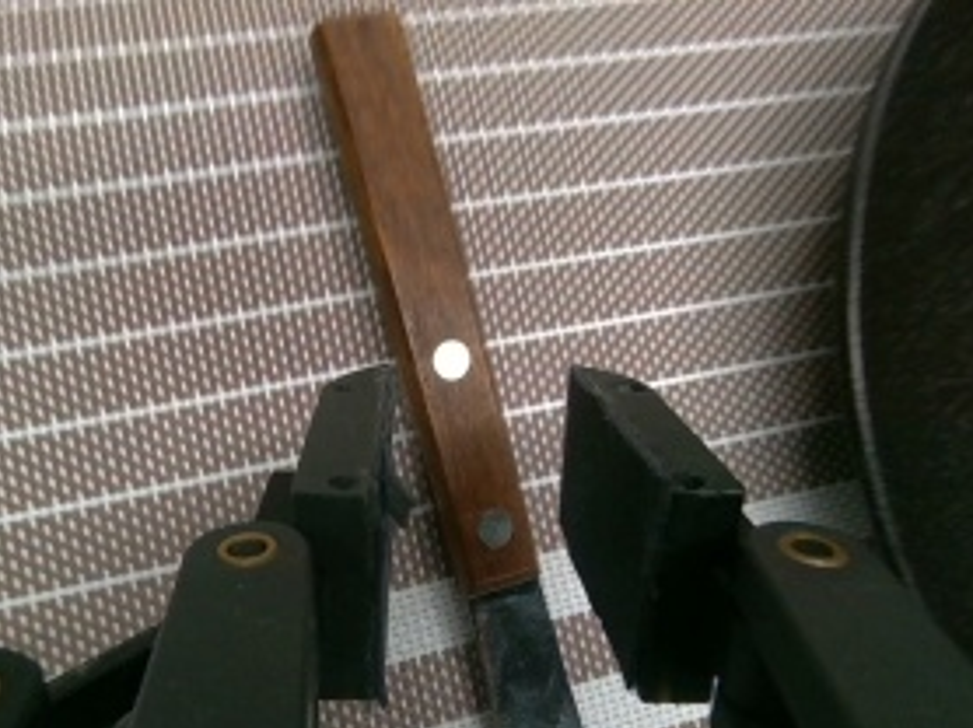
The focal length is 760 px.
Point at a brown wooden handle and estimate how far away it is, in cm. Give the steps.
Location: (369, 82)
Endpoints: (382, 313), (467, 291)
Size in pixels = sqrt((467 - 382)^2 + (313 - 291)^2) = 88 px
Actual size: about 1.4 cm
Distance from the camera = focal length * actual size / size in pixels = 760 * 1.4 / 88 = 12.1 cm
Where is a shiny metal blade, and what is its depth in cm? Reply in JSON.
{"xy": [540, 726], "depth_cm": 12.1}
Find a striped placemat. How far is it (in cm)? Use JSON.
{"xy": [138, 309], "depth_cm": 12.6}
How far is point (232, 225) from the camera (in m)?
0.130
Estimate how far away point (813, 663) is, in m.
0.058
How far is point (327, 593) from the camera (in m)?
0.077
